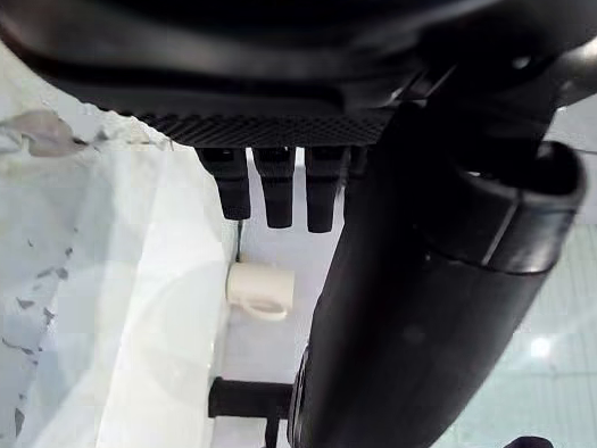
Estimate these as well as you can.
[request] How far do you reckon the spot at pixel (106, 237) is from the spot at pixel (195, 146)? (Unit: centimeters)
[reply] 16.9 cm.
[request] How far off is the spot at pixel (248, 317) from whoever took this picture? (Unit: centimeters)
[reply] 65.0 cm.
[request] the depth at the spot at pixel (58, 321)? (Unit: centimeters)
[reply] 18.0 cm.
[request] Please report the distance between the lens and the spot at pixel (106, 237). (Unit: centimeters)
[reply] 22.3 cm.
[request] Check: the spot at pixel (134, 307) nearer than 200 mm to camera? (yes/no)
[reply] No.
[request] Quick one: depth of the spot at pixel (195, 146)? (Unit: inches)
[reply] 3.3 in.
